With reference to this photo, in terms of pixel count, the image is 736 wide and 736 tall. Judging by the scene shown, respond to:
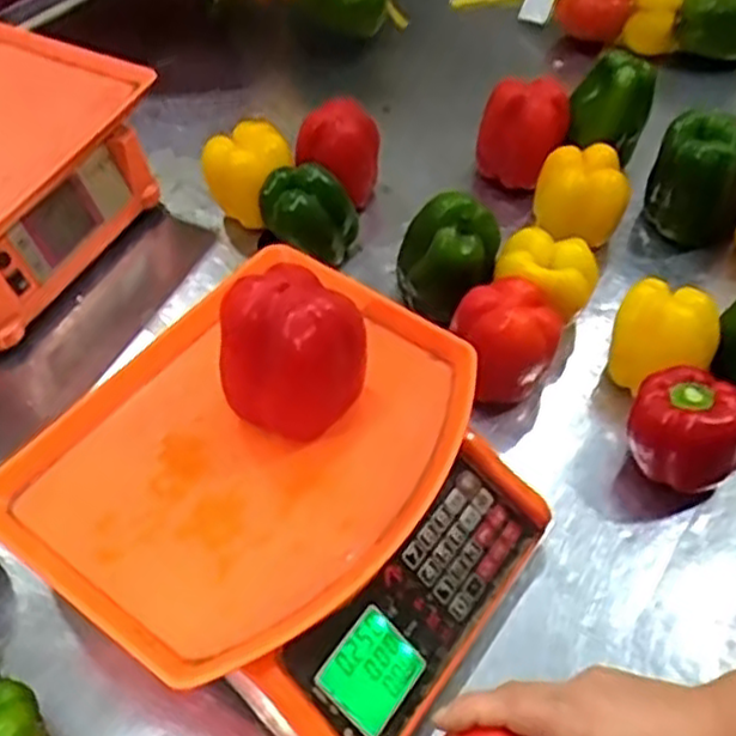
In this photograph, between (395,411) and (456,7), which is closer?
(395,411)

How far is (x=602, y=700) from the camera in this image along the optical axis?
1.438 feet

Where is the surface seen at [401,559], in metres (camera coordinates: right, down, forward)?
(0.021, 0.121, 0.534)

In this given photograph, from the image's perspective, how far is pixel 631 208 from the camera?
833mm

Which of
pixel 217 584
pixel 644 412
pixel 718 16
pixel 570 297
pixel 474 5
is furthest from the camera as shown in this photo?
pixel 474 5

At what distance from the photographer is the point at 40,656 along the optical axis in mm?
573

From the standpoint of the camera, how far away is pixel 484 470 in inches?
22.58

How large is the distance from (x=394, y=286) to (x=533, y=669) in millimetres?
347

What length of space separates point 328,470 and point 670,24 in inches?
28.73

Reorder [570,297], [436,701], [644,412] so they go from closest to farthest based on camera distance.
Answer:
1. [436,701]
2. [644,412]
3. [570,297]

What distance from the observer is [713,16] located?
2.997ft

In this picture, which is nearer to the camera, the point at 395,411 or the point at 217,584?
the point at 217,584

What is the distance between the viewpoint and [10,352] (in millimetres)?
733

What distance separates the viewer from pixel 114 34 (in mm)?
1346

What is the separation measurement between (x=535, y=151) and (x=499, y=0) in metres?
0.341

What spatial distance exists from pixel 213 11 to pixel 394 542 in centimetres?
101.2

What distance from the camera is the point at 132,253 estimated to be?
31.77 inches

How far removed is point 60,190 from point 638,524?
1.814ft

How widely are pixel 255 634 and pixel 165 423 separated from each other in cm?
15.5

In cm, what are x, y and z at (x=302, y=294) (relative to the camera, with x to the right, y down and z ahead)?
(-3.7, -4.1, 47.3)

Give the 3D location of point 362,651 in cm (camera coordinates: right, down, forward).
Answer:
(-0.4, 17.2, 51.2)

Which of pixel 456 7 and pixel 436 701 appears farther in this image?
pixel 456 7

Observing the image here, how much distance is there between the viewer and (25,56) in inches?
31.90
